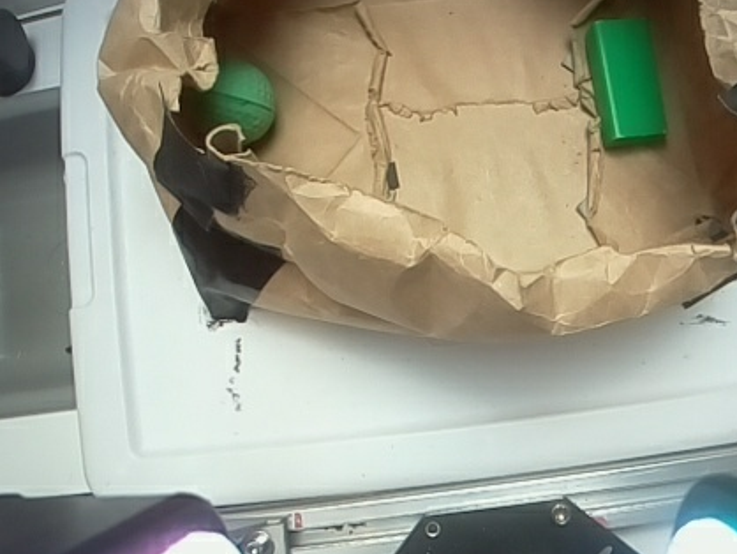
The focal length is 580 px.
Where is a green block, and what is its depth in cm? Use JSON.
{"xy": [619, 43], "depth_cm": 28.4}
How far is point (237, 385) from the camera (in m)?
0.29
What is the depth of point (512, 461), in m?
0.28
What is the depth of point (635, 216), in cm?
29.4
